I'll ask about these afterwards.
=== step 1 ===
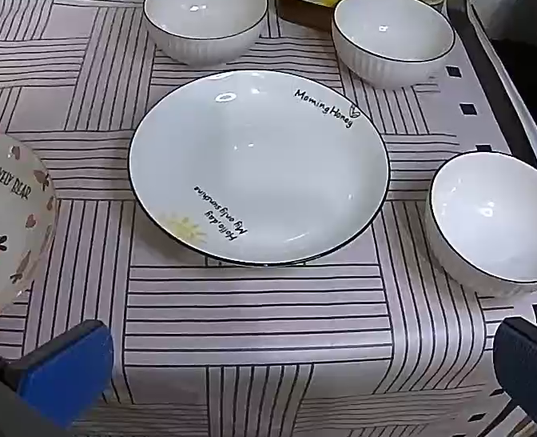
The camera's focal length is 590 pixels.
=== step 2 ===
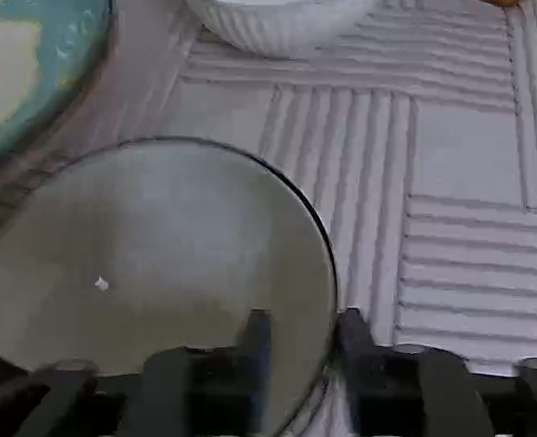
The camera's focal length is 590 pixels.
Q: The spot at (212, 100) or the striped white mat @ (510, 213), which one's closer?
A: striped white mat @ (510, 213)
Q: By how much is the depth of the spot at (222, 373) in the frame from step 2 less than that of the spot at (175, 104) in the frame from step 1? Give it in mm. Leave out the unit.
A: 381
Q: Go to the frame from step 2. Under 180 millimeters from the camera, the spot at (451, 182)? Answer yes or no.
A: No
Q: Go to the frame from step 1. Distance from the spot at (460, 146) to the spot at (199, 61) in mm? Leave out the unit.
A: 243
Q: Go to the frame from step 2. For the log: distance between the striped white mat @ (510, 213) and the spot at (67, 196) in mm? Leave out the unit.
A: 181
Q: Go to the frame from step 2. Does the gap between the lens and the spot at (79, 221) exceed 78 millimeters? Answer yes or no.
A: Yes
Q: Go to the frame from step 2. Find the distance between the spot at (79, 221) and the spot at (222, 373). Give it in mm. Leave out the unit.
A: 101
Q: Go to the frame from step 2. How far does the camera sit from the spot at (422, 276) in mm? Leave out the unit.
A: 231
